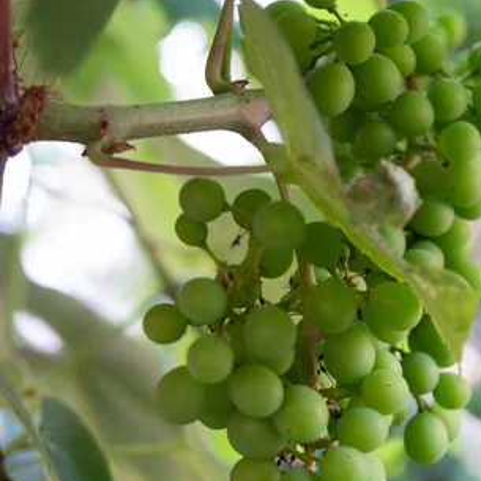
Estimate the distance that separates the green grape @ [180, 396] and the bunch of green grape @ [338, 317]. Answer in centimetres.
4.3 centimeters
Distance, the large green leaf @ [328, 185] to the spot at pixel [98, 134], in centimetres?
6.4 centimeters
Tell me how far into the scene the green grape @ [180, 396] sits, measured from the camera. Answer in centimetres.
37.4 centimeters
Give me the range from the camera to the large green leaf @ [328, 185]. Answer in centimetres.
34.1 centimeters
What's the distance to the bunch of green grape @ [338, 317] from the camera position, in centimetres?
36.6 centimeters
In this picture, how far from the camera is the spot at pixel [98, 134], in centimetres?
37.0 centimeters
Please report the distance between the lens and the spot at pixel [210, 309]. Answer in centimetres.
37.1 centimeters
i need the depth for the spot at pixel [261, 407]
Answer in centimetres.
36.2 centimeters
